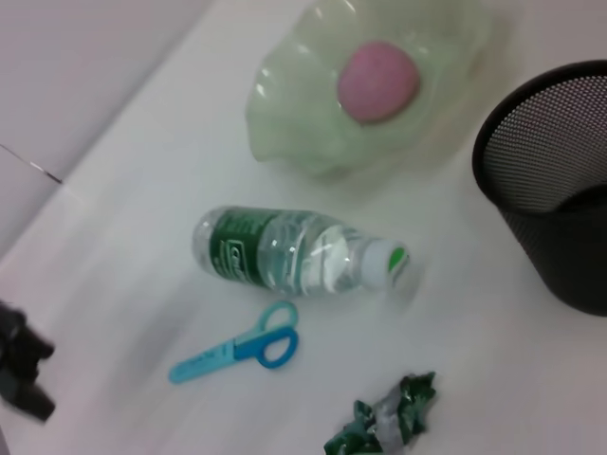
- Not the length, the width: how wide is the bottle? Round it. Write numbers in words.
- six centimetres
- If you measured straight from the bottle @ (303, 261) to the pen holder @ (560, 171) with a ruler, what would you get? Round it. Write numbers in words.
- sixteen centimetres
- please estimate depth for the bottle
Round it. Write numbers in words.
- thirty-seven centimetres
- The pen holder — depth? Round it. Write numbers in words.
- thirty-one centimetres
